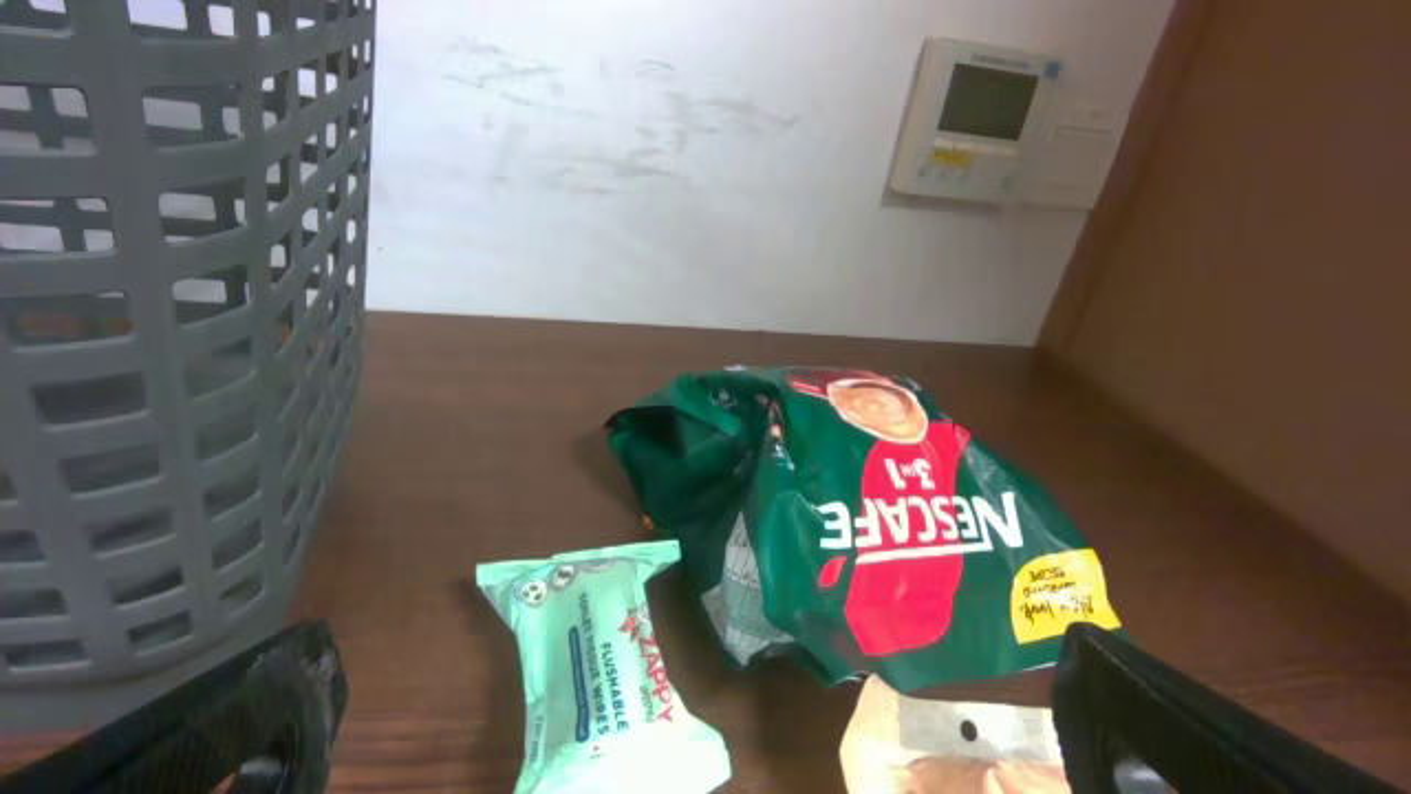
> Would a gripper moving from the wipes to the wall thermostat need to go rightward in the frame?
Yes.
> If this photo were flipped left-to-right, would the wall thermostat appear to the right or left of the wipes?
Left.
> If a level laser beam moves upward across the image from its bottom, which of the wall thermostat or the wipes does it cross first?
The wipes.
